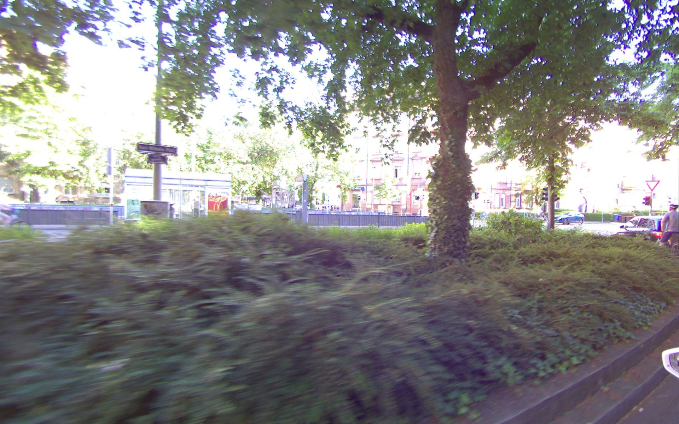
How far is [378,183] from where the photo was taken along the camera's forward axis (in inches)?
2105

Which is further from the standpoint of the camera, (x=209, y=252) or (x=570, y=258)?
(x=570, y=258)

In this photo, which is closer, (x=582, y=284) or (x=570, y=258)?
(x=582, y=284)

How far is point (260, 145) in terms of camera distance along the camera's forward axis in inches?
1483

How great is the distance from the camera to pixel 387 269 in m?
5.34

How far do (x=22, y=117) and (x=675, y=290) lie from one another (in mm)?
42338

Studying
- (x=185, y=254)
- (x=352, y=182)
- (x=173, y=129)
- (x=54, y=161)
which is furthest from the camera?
(x=352, y=182)

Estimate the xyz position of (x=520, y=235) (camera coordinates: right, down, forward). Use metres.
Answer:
(4.97, 0.55, 9.69)

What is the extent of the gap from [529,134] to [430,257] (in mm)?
7645

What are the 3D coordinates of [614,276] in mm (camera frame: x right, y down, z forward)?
(3892, 846, 4973)

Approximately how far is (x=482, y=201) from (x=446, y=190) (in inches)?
2007

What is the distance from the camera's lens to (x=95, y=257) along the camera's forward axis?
3269 millimetres

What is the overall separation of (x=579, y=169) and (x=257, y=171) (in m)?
55.2

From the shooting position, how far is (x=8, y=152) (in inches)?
1269

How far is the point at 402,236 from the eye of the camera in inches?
332

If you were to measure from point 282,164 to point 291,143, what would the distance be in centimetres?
253

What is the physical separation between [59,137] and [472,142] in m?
38.6

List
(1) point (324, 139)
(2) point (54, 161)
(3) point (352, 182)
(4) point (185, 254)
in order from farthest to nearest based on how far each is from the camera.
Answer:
1. (3) point (352, 182)
2. (2) point (54, 161)
3. (1) point (324, 139)
4. (4) point (185, 254)

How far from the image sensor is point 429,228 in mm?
5972

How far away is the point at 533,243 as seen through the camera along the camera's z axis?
7.11m

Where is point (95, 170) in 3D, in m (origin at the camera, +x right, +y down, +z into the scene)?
(-24.96, -4.24, 35.23)

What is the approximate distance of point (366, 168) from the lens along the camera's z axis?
179ft

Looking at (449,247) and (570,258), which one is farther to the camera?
(570,258)
